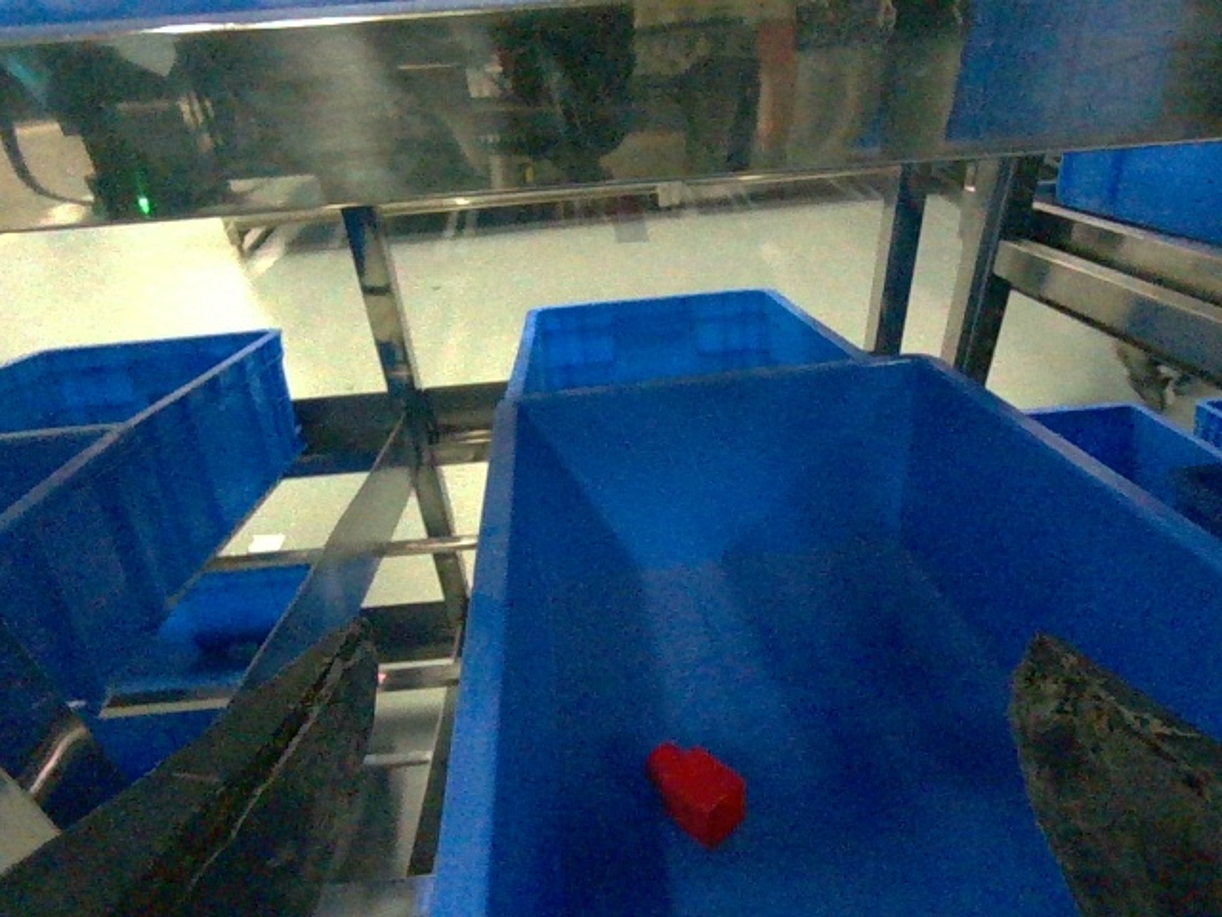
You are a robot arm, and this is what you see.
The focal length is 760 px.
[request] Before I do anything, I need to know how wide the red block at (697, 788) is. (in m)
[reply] That'd be about 0.041 metres.
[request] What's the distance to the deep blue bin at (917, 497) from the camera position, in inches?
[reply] The depth is 25.0 inches.
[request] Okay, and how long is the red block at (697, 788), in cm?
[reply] My estimate is 6.2 centimetres.
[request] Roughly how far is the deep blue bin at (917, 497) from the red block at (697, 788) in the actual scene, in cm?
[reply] Approximately 33.7 centimetres.
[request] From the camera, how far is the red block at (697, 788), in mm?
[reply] 415 millimetres or so.
